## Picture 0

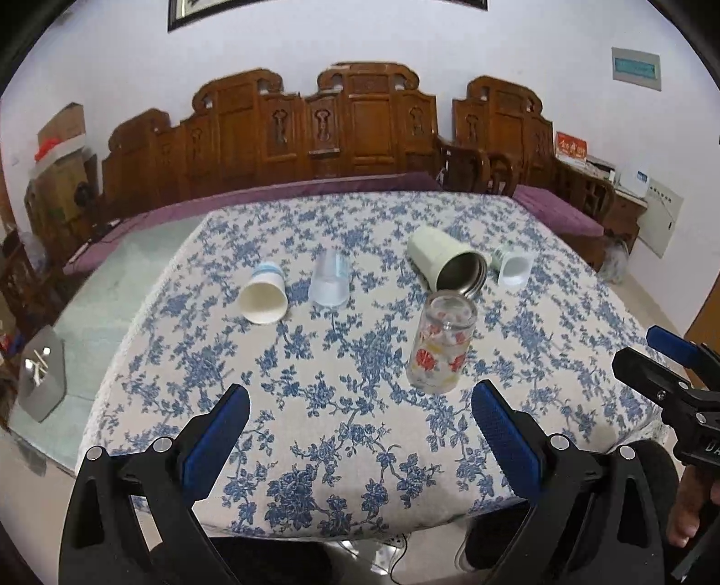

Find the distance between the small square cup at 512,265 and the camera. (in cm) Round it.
43
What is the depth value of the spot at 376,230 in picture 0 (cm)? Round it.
61
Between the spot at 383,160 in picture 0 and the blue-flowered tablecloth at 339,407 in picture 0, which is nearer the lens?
blue-flowered tablecloth at 339,407 in picture 0
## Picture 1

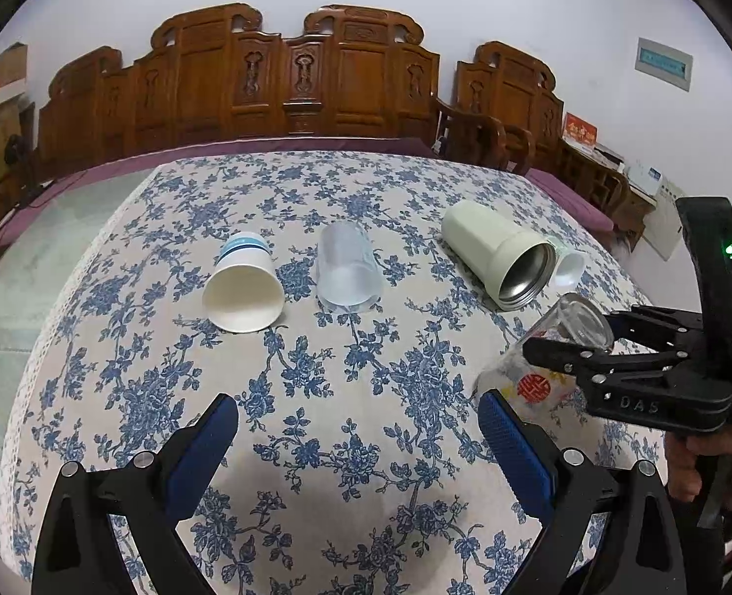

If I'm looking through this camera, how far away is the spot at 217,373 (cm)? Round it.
22
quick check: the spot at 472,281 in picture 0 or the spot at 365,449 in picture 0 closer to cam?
spot at 365,449 in picture 0
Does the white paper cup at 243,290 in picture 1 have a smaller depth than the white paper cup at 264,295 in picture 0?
Yes
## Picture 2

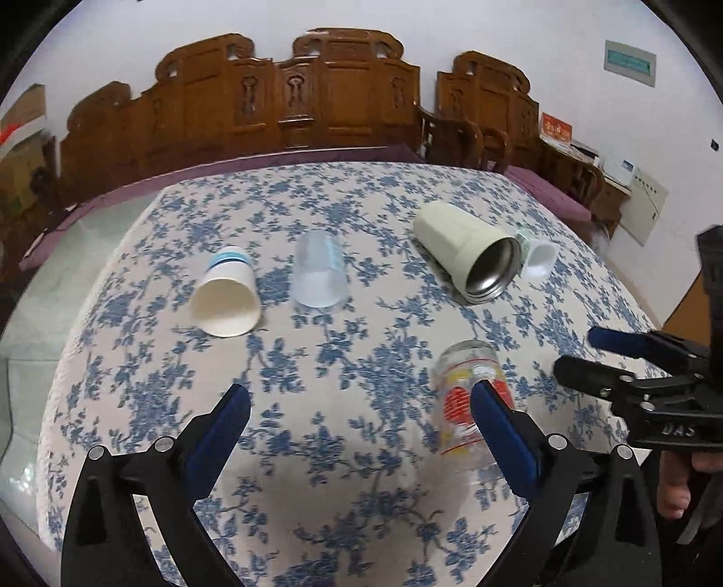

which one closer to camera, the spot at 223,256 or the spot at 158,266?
spot at 223,256
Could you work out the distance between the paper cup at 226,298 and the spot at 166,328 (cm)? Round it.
10
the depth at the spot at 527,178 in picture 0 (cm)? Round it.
137
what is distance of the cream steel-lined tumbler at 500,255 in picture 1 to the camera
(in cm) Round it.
28
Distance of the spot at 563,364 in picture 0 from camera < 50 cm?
Yes
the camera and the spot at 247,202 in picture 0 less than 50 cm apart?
No
